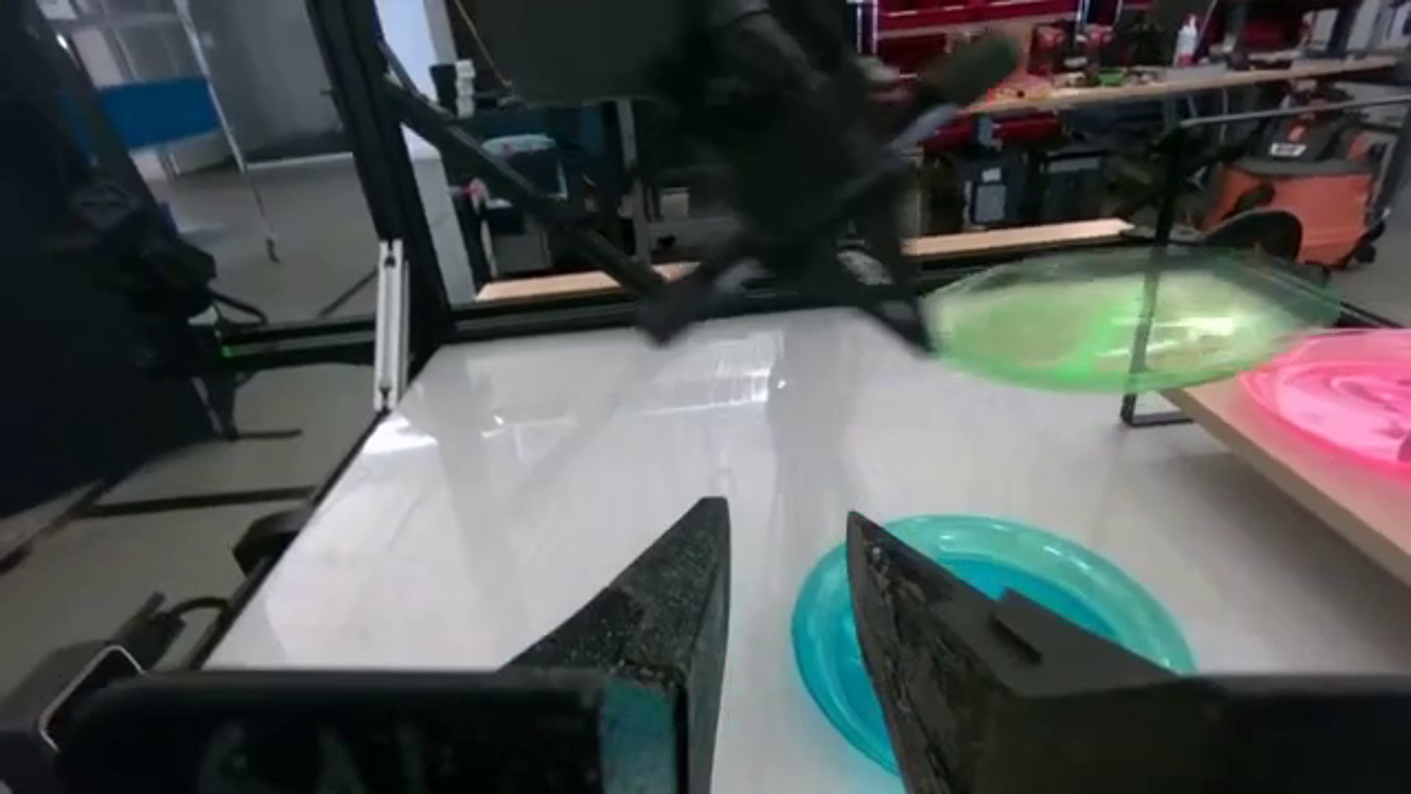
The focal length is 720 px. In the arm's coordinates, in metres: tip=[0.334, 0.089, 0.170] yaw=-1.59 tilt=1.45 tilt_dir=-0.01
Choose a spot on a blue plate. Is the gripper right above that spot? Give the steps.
Blue plate: pixel (1002, 554)
Where the gripper would land: below the image
Offset right in the image ≈ 0.108 m
Offset up in the image ≈ 0.183 m
Image right, in the arm's axes = (cos(yaw), sin(yaw)) = (cos(-1.59), sin(-1.59)) = (-0.019, -1.000)
Image up, in the arm's axes = (-sin(yaw), cos(yaw)) = (1.000, -0.019)
Move = offset right × image right + offset up × image up = 0.108 × (-0.019, -1.000) + 0.183 × (1.000, -0.019) = (0.181, -0.111) m
Target = tip + move = (0.334, 0.089) + (0.181, -0.111) = (0.515, -0.022) m
Distance to move = √(0.181² + (-0.111)²) = 0.212 m
Lined up (within 0.02 m)? 0.212 ≥ 0.02, so no
